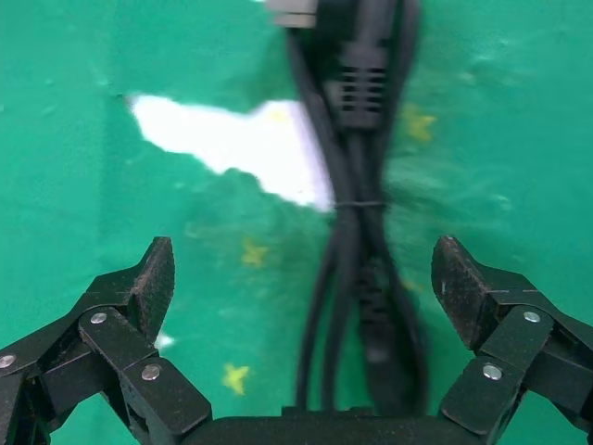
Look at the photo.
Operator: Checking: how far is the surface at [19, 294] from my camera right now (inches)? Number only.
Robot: 8.8
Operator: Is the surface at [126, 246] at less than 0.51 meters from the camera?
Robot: Yes.
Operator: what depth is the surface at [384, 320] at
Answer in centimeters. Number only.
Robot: 17.2
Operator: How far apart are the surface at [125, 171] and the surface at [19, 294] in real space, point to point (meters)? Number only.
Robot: 0.099
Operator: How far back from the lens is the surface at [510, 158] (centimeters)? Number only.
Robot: 17.1
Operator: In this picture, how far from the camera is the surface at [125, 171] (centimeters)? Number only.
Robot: 20.4
